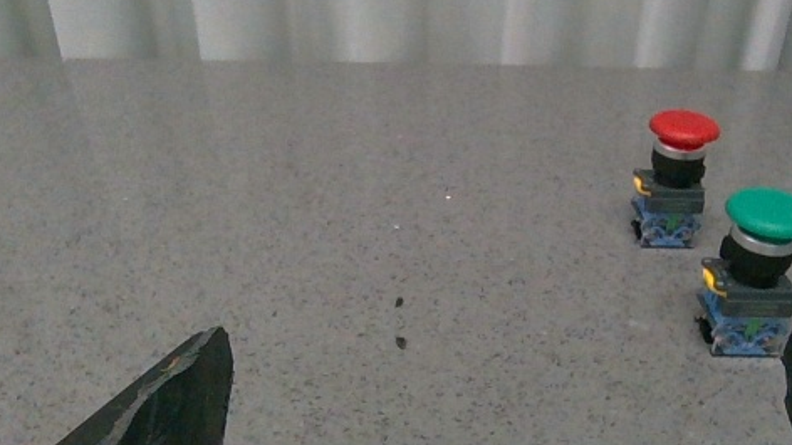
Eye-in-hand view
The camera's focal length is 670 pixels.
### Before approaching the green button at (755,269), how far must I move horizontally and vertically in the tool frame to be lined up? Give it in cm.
Right: 13.5 cm, down: 10.6 cm

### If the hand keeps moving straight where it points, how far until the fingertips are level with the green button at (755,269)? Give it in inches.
6.6 in

